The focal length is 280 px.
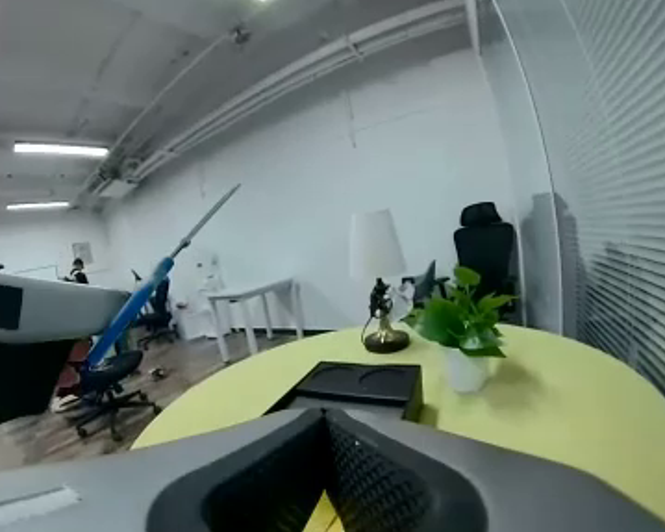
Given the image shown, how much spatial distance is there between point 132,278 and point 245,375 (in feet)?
20.20

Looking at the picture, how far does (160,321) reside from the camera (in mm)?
3883

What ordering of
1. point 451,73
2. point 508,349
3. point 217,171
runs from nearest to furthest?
point 508,349 < point 451,73 < point 217,171

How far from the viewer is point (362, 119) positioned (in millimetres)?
2678

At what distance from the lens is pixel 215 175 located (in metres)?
3.75

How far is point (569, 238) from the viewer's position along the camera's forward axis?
0.85 metres

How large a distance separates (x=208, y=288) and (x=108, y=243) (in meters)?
4.33

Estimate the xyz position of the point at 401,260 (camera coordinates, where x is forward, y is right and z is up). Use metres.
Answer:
(0.736, 0.183, 0.015)

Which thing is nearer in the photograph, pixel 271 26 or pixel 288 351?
pixel 288 351

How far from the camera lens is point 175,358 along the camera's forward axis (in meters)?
3.12

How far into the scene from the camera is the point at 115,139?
4.02 m

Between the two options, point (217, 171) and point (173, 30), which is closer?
point (173, 30)

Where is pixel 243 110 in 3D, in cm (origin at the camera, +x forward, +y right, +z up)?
(282.6, -99.7, 175.8)

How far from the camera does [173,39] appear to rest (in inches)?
98.75

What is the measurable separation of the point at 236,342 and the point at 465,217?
3102 millimetres

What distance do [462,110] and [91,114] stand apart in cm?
503.0

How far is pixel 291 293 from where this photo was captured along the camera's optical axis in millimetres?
3292

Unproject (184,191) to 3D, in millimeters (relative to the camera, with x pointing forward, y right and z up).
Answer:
(4135, -2405, 1206)

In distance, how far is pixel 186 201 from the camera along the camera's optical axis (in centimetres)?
413.8

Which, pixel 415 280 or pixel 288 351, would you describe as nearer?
pixel 288 351

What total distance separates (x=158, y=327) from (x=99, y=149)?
2.81 m

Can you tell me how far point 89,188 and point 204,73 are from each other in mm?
3655

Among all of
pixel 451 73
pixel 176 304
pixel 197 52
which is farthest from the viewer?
pixel 176 304
